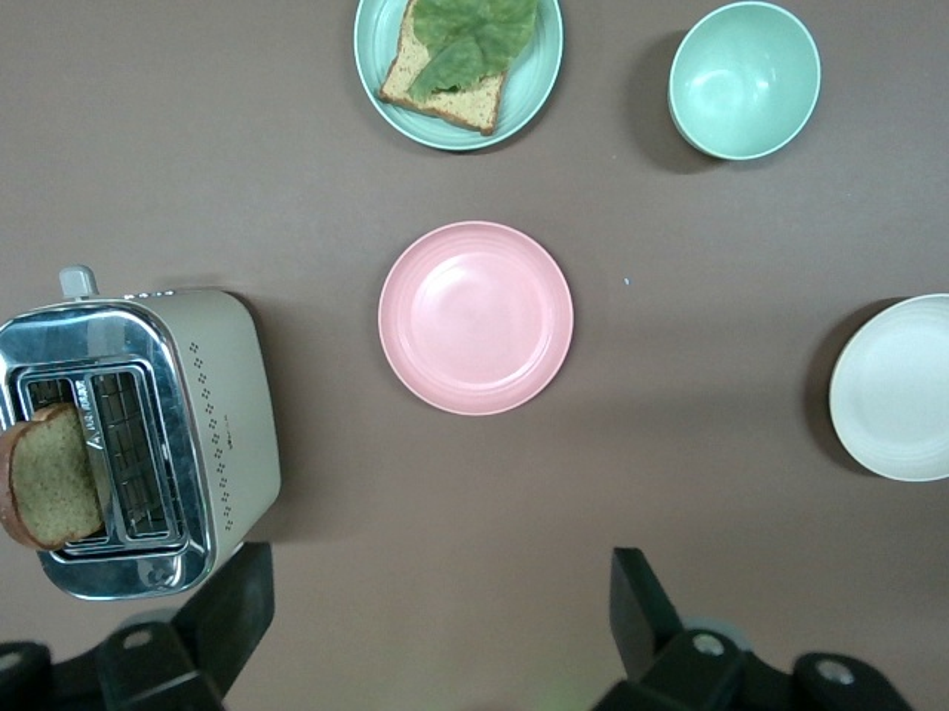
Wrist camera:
Is the pink plate seen at (476,310) less than 0.12 m in width?
Answer: no
vertically in the picture, does the pink plate seen at (476,310) go down or up to reach the blue plate seen at (531,77)?
Answer: up
